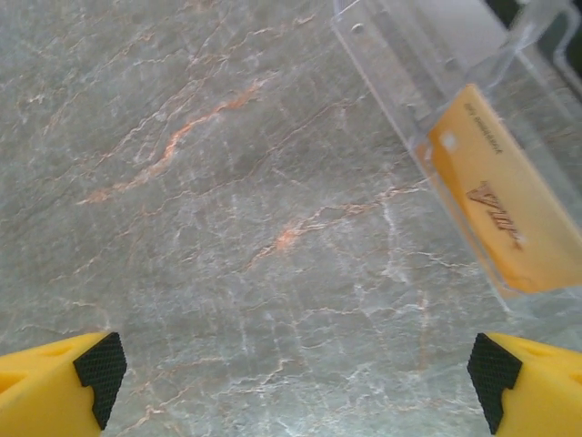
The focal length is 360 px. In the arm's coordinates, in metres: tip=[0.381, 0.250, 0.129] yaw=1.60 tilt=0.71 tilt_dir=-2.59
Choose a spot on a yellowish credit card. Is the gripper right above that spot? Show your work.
Yellowish credit card: at (530, 237)
Spot straight below the gripper: (374, 307)
Offset right in the picture: about 0.069 m
Offset up in the picture: about 0.033 m
Picture right, in the arm's axes = (cos(yaw), sin(yaw)) = (cos(1.60), sin(1.60)) = (-0.029, 1.000)
Picture up, in the arm's axes = (-sin(yaw), cos(yaw)) = (-1.000, -0.029)
Move = offset right * picture right + offset up * picture up = 0.069 * (-0.029, 1.000) + 0.033 * (-1.000, -0.029) = (-0.035, 0.068) m
New position = tip + move = (0.381, 0.250) + (-0.035, 0.068) = (0.346, 0.318) m
Length of the move = sqrt((-0.035)^2 + 0.068^2) = 0.076 m
Lined up (within 0.02 m)? 0.076 >= 0.02, so no
